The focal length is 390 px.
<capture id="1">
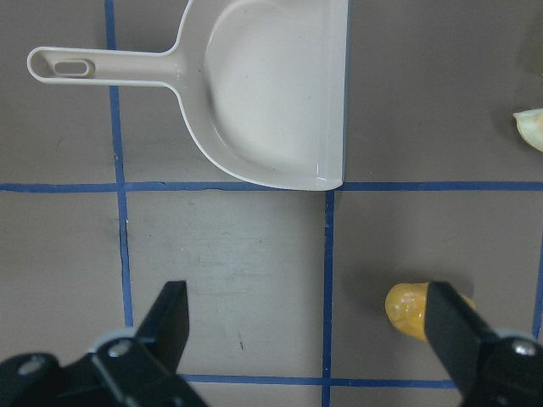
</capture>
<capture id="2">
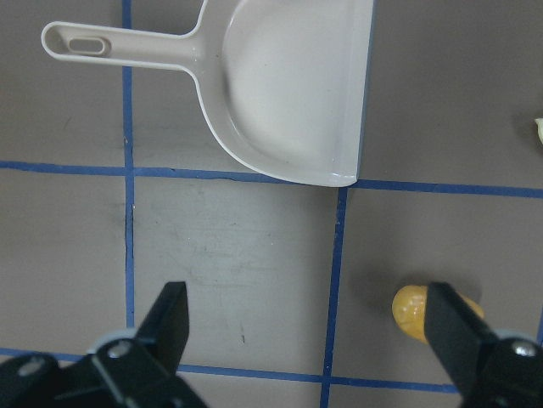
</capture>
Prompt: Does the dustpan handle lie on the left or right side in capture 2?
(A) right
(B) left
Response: B

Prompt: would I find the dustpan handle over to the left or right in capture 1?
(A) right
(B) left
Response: B

